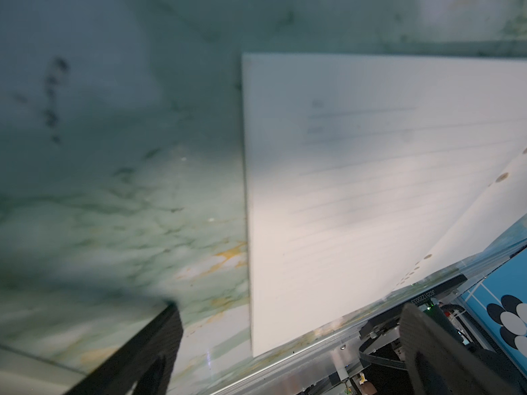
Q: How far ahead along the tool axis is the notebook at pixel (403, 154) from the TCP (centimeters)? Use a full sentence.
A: For the fingertips to be even with the notebook at pixel (403, 154), the arm must advance 1.6 centimeters.
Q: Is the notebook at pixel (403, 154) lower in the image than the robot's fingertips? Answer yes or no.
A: No.
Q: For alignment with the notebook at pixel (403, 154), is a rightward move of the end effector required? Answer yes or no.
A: Yes.
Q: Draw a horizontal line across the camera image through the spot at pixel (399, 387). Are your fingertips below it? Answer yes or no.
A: No.
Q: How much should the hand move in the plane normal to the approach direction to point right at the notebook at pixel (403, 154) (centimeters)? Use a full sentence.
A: To line the gripper up with the notebook at pixel (403, 154) in its own frame, it should move 4.3 centimeters right and 6.2 centimeters up.
